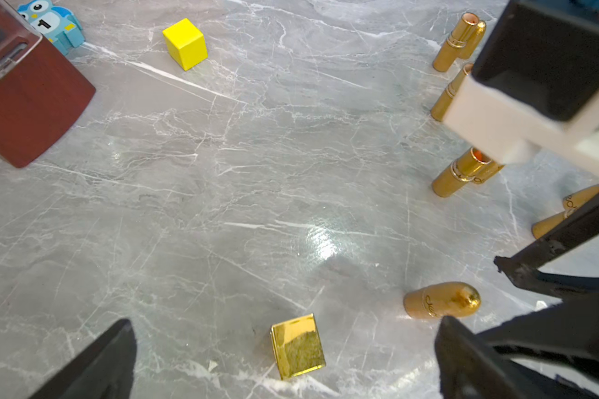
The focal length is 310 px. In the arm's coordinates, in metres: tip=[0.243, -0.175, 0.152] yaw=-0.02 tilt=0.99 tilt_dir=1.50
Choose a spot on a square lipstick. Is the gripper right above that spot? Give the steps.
Square lipstick: pixel (297, 346)
Where the gripper would land: (277, 338)
Gap right in the picture: about 0.010 m
Gap up in the picture: about -0.004 m
Picture right, in the arm's axes = (cos(yaw), sin(yaw)) = (cos(-0.02), sin(-0.02)) = (1.000, -0.020)
Picture up, in the arm's axes = (-sin(yaw), cos(yaw)) = (0.020, 1.000)
Move = gap right * picture right + gap up * picture up = 0.010 * (1.000, -0.020) + (-0.004) * (0.020, 1.000) = (0.010, -0.004) m
Goal = tip + move = (0.243, -0.175) + (0.010, -0.004) = (0.253, -0.179) m
Length of the move = sqrt(0.010^2 + (-0.004)^2) = 0.011 m
Lined up (within 0.02 m)? 0.011 < 0.02, so yes
